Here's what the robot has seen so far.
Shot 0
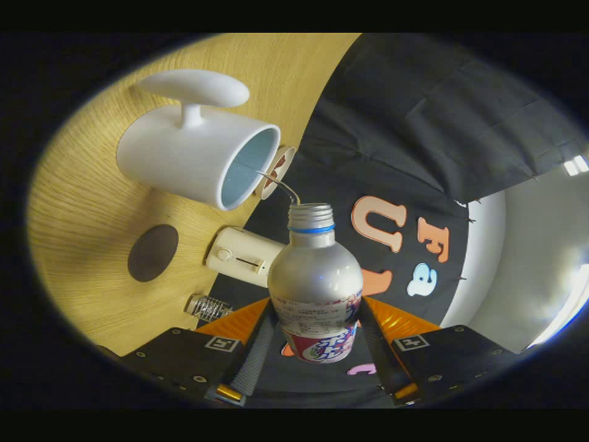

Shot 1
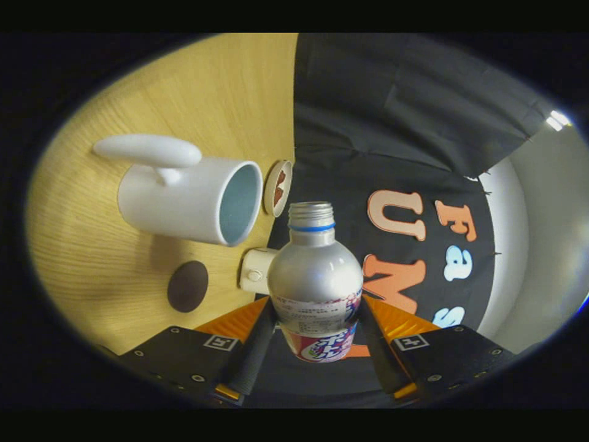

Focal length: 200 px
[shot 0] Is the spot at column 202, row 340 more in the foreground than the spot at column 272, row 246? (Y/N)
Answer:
Y
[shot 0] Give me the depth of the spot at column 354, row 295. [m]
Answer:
The spot at column 354, row 295 appears at a camera distance of 0.109 metres.
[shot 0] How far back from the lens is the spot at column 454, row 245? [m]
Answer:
The camera sees the spot at column 454, row 245 at a depth of 0.704 metres.
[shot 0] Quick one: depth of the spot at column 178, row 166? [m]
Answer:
Seen from the camera, the spot at column 178, row 166 lies at a depth of 0.088 metres.
